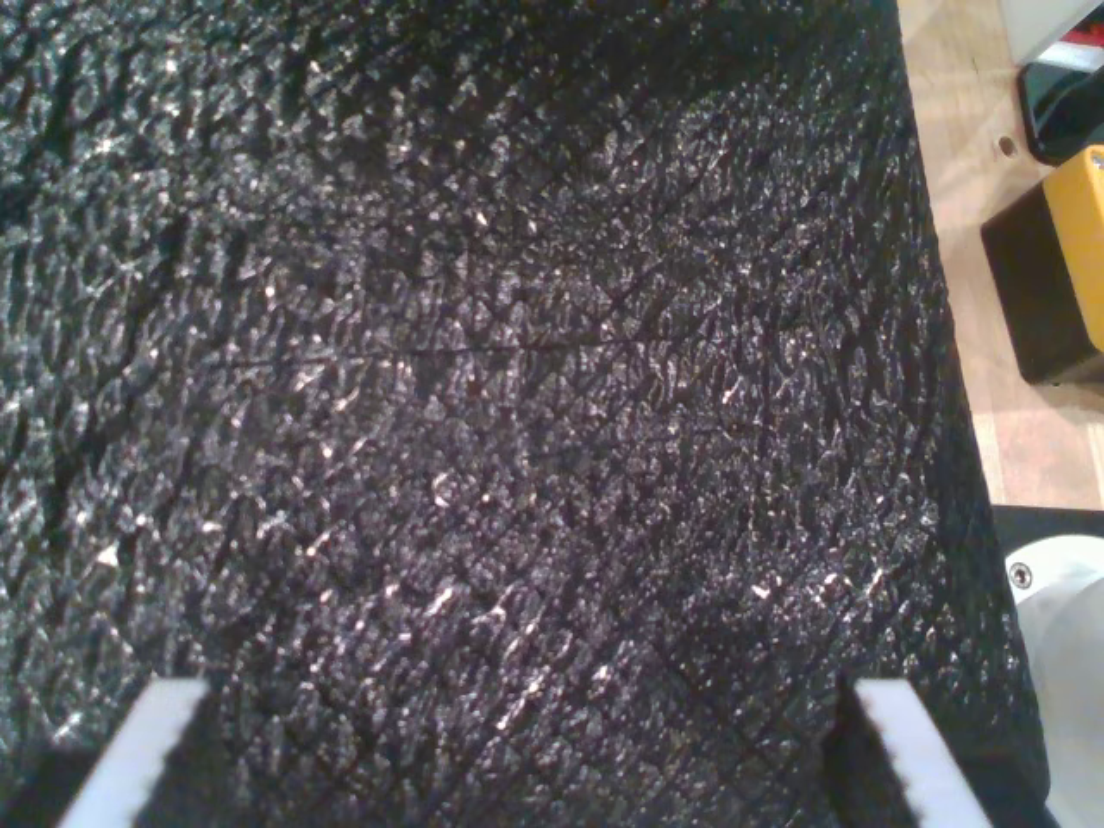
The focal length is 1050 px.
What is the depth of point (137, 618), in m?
0.20
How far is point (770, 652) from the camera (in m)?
0.24
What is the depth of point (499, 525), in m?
0.23
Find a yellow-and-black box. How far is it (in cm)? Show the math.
Location: (1044, 245)
Endpoints: (1042, 181), (1042, 382)
Size in the image = 382 - 181 = 201 px
Physical size: about 7.2 cm
Distance = focal length * physical size / size in the image = 1050 * 7.2 / 201 = 37.6 cm
